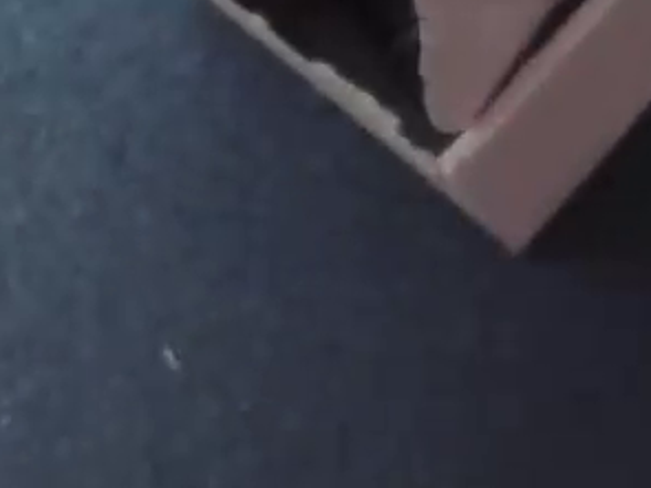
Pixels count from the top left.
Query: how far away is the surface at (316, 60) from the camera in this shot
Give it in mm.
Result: 349 mm.
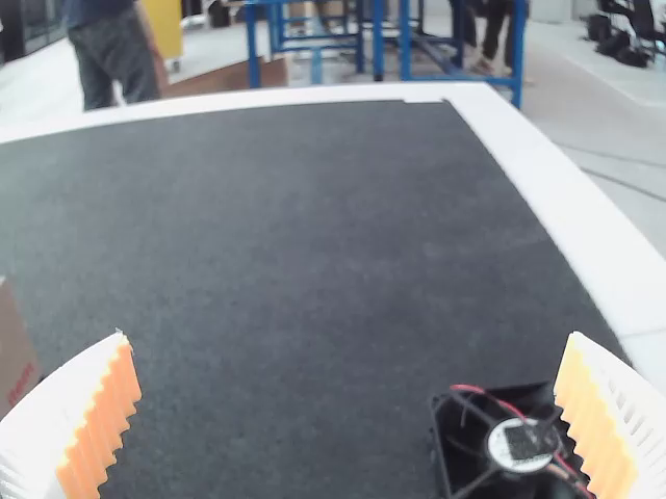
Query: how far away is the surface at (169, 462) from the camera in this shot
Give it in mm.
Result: 314 mm.
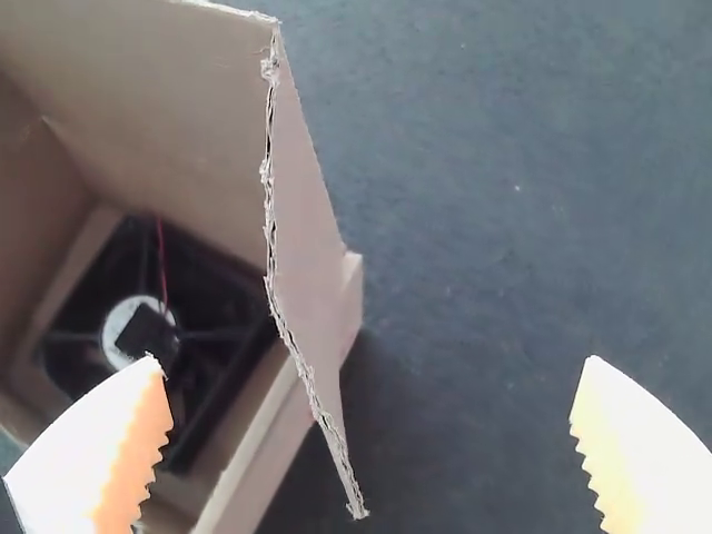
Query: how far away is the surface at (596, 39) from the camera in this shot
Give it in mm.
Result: 383 mm.
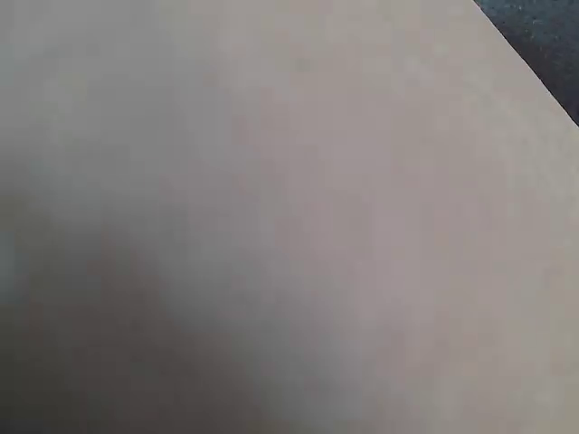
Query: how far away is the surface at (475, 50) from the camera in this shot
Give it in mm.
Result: 88 mm.
